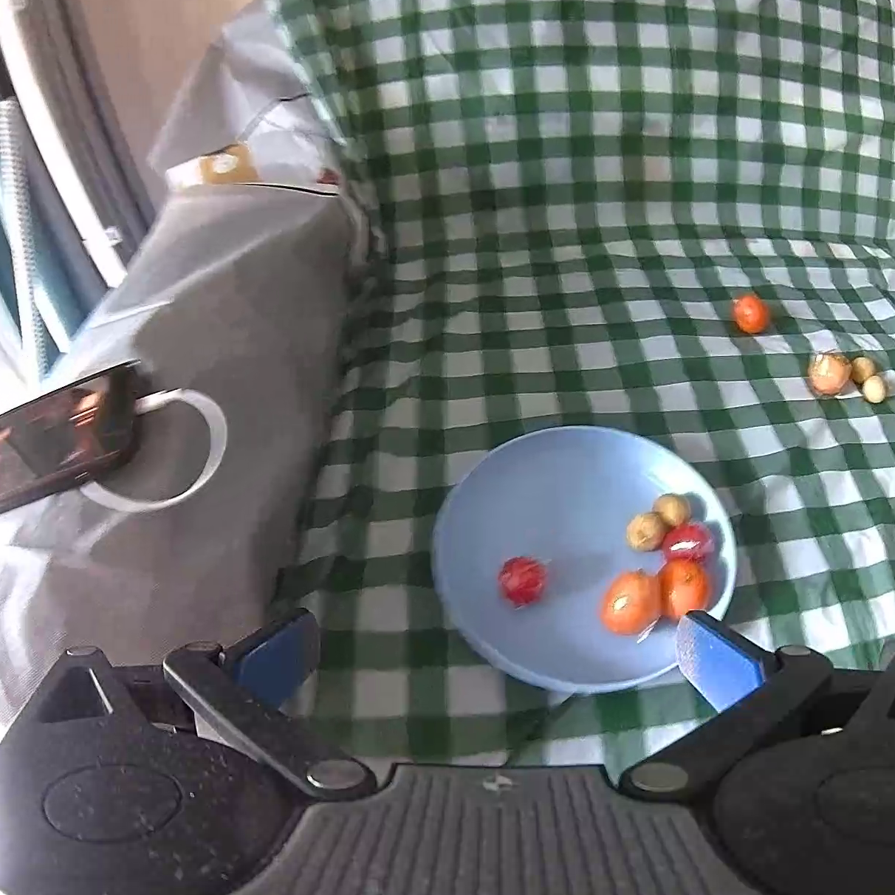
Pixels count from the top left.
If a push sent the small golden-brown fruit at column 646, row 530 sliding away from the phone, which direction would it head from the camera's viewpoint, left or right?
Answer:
right
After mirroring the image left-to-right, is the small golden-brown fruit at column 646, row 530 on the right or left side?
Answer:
left
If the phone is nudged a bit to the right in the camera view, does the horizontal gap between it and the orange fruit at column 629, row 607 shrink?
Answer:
yes
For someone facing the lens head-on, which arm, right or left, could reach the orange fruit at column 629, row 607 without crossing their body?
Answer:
left
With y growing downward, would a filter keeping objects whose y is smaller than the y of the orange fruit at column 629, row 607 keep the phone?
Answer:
yes
